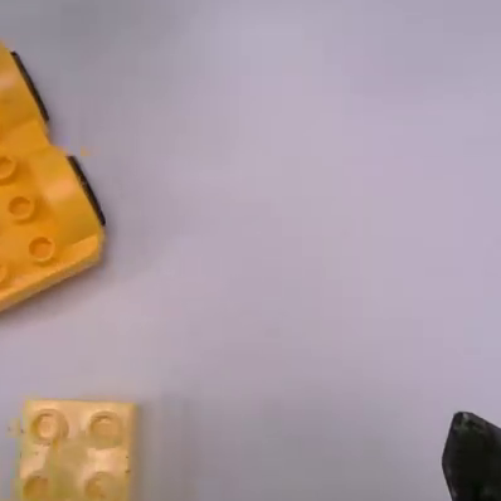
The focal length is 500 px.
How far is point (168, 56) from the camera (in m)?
0.204
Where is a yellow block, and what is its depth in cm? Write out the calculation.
Location: (73, 476)
Edges: (17, 477), (132, 483)
Size in the image = √((132 - 17)² + (483 - 477)²) = 115 px
Physical size ≈ 3.1 cm
Depth = focal length × physical size / size in the image = 500 × 3.1 / 115 = 13.5 cm
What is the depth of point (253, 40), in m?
0.209
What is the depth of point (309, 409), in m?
0.163
